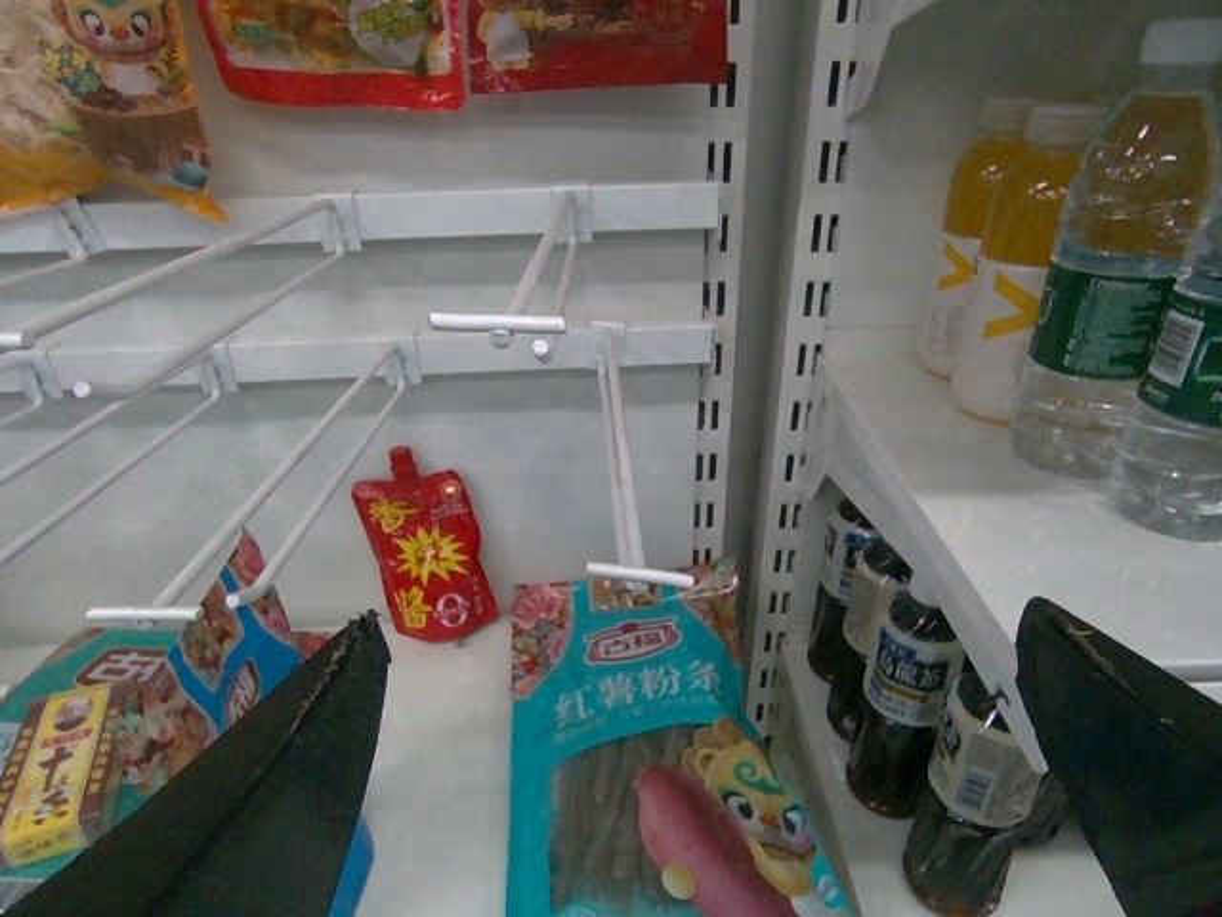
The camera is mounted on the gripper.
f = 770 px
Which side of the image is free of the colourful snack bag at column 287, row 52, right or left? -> Right
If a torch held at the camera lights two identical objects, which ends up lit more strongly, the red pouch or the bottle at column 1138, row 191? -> The bottle
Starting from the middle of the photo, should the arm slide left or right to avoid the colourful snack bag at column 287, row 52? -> Right
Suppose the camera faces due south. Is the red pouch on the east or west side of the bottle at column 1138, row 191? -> East
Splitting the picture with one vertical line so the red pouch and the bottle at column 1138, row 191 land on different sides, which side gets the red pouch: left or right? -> Left
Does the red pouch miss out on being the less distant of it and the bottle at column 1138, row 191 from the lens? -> Yes
